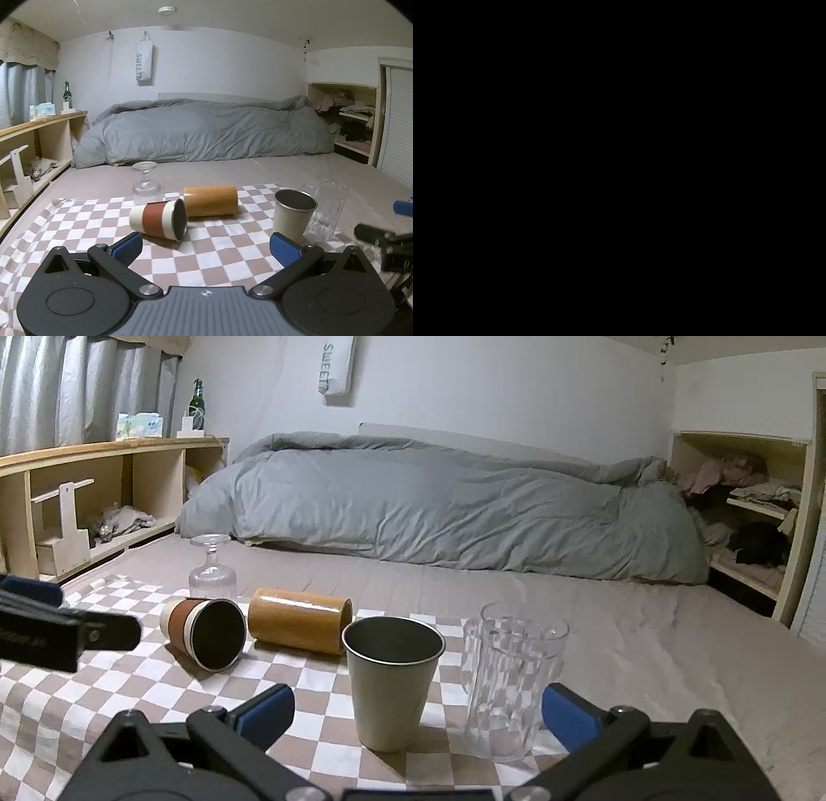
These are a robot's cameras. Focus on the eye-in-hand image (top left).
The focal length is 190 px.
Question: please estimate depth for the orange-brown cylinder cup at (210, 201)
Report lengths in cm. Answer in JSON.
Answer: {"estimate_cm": 42.7}

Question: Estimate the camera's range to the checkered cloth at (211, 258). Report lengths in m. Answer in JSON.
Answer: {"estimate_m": 0.330}

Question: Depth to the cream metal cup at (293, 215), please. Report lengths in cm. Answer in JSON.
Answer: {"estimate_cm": 29.6}

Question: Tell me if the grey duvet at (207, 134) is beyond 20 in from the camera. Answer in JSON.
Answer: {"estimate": true}

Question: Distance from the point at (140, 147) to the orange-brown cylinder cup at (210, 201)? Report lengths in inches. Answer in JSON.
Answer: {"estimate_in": 28.5}

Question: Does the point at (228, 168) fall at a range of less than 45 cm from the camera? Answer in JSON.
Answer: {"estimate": false}

